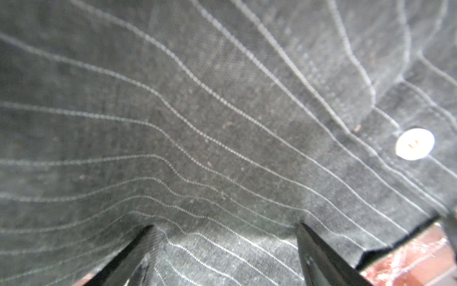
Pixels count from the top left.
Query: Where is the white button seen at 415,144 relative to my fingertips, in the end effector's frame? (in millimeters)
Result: 93 to the right, 51 up, 7 forward
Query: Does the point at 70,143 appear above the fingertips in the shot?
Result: yes
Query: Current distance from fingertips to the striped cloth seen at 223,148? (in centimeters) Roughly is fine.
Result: 5
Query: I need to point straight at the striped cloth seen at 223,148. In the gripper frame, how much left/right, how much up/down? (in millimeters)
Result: 1 to the left, 48 up
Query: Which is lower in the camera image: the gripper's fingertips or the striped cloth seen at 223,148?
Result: the gripper's fingertips
